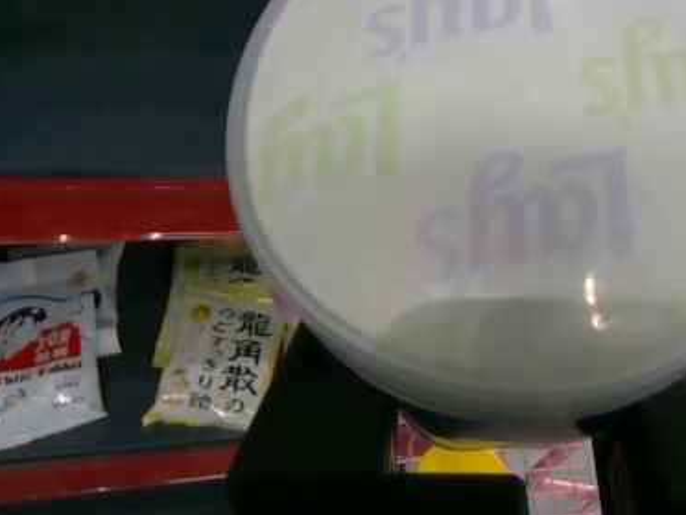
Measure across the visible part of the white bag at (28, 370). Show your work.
Physical span ≈ 20.4 cm
Edge pixels: (23, 262), (32, 440)
Apparent span = √((32 − 23)² + (440 − 262)²) = 178 px
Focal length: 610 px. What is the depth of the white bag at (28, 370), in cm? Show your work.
Distance = focal length × physical span / apparent span = 610 × 20.4 / 178 = 69.9 cm
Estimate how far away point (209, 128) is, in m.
0.403
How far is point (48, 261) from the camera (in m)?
0.728
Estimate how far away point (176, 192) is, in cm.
37.0
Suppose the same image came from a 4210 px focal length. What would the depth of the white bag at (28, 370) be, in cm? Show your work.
Distance = focal length × physical span / apparent span = 4210 × 20.4 / 178 = 482.5 cm
